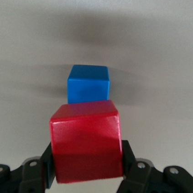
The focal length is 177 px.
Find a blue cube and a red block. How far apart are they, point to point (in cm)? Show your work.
Blue cube: pixel (88, 83), depth ≈ 20.7 cm
Red block: pixel (86, 140), depth ≈ 12.8 cm
Gap across the image ≈ 4.2 cm
Depth gap = 20.7 - 12.8 = 7.9 cm
Total distance = √(gap across the image² + depth gap²) = √(4.2² + 7.9²) = 8.9 cm
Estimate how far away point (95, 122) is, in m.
0.129
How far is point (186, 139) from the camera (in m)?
0.308
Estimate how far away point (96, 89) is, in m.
0.210
